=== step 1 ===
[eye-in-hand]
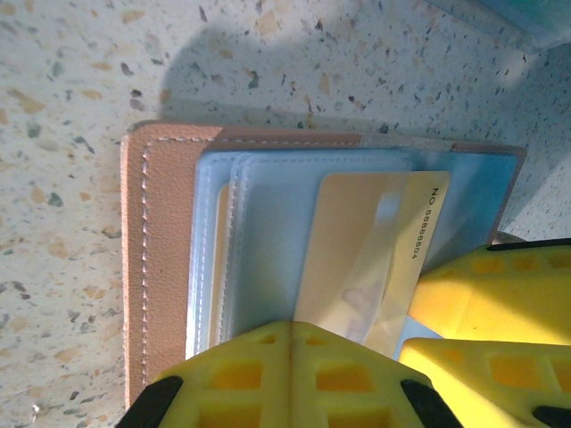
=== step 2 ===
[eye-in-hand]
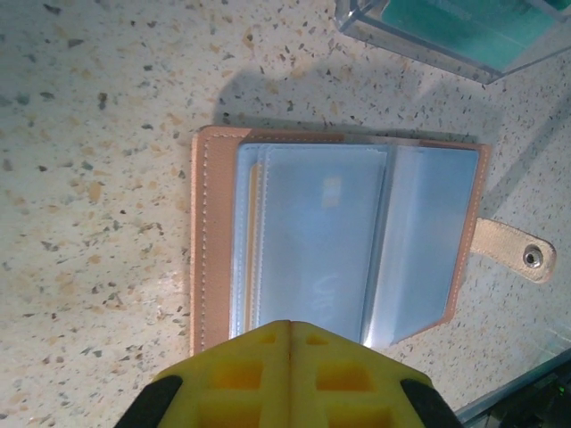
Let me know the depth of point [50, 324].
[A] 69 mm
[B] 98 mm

B

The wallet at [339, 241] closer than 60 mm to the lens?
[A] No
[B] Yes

A

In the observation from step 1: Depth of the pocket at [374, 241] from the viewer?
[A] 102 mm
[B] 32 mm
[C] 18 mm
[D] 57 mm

A

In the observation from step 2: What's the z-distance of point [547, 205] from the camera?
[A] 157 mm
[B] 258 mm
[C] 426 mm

B

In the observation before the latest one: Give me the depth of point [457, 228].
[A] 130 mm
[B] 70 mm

A

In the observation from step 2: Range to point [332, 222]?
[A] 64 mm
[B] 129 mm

B

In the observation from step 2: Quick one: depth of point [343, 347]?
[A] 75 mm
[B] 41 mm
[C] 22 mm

A

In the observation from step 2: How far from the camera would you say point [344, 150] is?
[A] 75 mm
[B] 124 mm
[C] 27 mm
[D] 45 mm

B

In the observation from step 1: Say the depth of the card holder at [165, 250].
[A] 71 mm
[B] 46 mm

A

